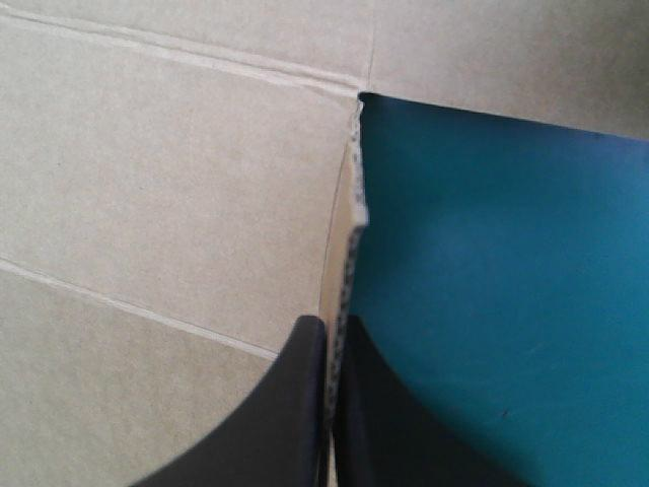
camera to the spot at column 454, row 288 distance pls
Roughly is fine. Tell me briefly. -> It's roughly 7 in from the lens.
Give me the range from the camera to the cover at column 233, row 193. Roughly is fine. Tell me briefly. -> 7 in, roughly.
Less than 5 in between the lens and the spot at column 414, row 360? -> No
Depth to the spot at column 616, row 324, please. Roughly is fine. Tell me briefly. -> Somewhere near 6 in.
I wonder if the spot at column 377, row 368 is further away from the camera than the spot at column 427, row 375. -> No
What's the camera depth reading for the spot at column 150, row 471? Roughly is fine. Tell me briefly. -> The depth is 10 in.
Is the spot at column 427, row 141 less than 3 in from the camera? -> No
